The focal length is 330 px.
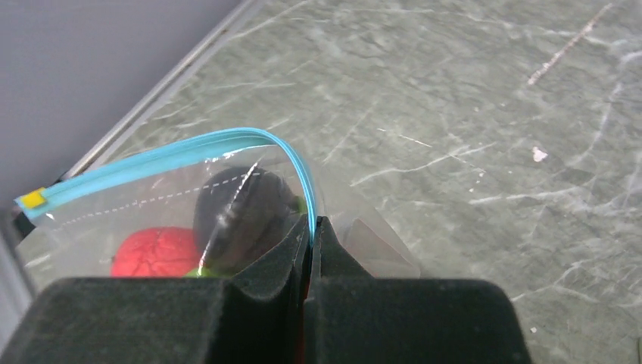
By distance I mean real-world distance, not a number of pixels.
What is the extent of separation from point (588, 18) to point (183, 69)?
42.7 cm

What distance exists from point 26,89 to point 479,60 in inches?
17.61

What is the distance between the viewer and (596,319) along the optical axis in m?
0.232

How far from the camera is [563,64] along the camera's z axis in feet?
0.934

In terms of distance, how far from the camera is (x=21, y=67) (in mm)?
316

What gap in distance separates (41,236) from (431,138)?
427 millimetres

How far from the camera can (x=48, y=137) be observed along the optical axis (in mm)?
375

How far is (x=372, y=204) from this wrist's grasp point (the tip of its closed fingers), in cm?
14.7

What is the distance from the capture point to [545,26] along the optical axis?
0.297 meters

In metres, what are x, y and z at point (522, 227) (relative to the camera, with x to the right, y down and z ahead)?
(0.154, 0.037, 0.258)

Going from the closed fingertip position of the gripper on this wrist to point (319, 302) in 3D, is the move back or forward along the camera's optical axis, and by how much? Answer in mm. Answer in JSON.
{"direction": "back", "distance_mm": 117}

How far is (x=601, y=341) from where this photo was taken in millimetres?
228

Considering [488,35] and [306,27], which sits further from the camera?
[306,27]

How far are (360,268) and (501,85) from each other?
0.275 m

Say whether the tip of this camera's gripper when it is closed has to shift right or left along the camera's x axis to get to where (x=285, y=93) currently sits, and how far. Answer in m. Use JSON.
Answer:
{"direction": "left", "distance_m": 0.037}

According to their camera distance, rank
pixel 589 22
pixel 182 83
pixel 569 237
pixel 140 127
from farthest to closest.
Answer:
pixel 182 83 > pixel 140 127 > pixel 589 22 > pixel 569 237

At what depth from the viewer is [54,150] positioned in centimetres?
38.9

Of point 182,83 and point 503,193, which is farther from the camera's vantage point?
point 182,83

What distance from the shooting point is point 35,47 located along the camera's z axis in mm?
313

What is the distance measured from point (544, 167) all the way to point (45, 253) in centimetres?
49.9

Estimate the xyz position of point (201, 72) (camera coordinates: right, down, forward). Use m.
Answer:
(-0.142, -0.122, 0.371)

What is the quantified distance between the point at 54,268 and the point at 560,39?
0.546 m

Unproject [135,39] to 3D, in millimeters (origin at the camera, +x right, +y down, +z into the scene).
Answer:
(-218, -160, 369)

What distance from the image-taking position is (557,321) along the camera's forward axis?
9.30 inches

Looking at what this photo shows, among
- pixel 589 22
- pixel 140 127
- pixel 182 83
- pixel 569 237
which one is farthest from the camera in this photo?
pixel 182 83

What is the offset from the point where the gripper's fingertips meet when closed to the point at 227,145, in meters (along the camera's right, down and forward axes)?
(-0.052, -0.039, 0.040)

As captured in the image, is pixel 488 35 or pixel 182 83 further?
pixel 182 83
